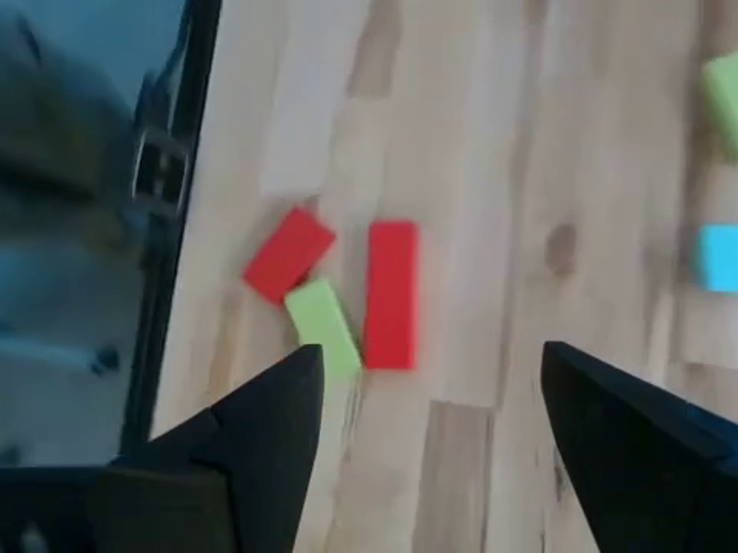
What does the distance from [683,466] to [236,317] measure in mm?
311

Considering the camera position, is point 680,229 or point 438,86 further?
point 438,86

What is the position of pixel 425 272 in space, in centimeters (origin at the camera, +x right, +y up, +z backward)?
(3.6, 0.3, -31.8)

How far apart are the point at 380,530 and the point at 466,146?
249 mm

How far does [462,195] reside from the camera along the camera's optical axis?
1.042ft

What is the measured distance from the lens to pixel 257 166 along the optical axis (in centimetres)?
35.0

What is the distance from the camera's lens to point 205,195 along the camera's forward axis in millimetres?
356

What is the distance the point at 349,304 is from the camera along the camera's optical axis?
327mm

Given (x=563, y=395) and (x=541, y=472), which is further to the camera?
(x=541, y=472)

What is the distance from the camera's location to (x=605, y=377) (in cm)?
8.4

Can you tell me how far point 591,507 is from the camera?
0.273 feet

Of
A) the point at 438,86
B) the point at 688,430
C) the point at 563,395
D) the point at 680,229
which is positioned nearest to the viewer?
the point at 688,430

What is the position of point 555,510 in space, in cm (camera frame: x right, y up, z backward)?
(11.1, -13.9, -29.0)

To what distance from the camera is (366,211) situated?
1.082 ft

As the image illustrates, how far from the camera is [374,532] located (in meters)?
0.311

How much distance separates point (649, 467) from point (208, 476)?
58 mm

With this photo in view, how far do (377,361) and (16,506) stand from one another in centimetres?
27.4

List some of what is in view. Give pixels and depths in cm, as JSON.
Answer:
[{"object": "red cube", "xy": [288, 252], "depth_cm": 32.5}, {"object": "yellow-green bar", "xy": [323, 326], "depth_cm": 31.5}, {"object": "red bar", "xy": [392, 295], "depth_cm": 30.8}, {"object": "light blue cube", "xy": [734, 257], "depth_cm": 26.2}]
